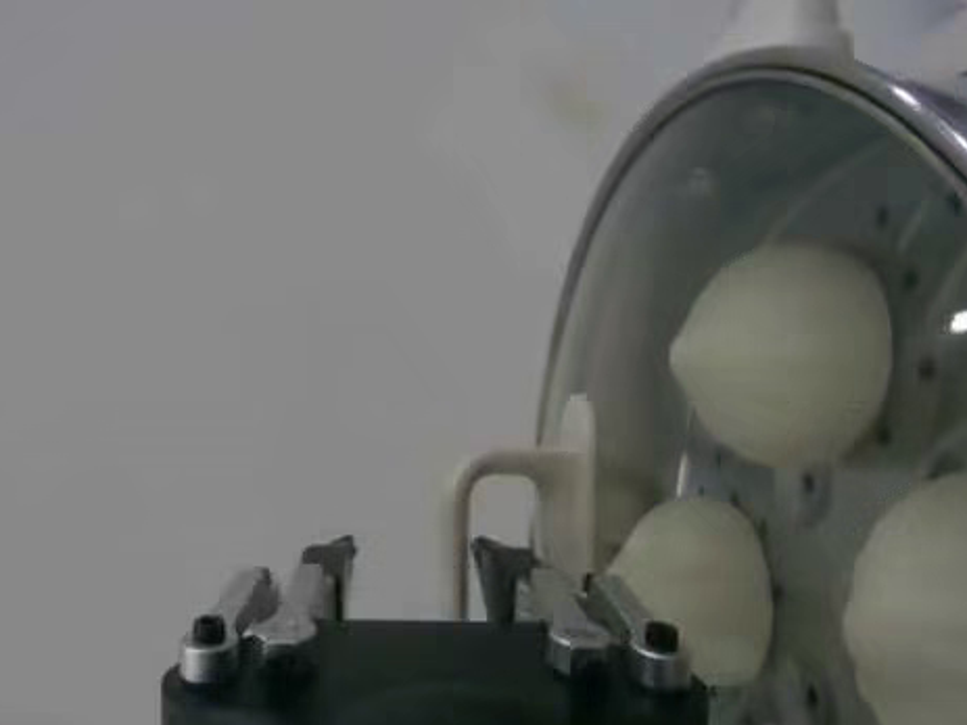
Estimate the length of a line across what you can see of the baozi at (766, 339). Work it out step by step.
Real span ≈ 6.9 cm
Endpoints: (697, 301), (883, 405)
Span in the image = √((883 − 697)² + (405 − 301)²) = 213 px
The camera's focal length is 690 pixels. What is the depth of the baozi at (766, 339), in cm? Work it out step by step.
Distance = focal length × real span ÷ span in the image = 690 × 6.9 ÷ 213 = 22.4 cm
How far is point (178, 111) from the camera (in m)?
0.533
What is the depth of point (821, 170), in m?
0.210
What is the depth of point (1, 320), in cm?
51.9
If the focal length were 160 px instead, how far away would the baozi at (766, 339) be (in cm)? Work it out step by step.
Distance = focal length × real span ÷ span in the image = 160 × 6.9 ÷ 213 = 5.2 cm
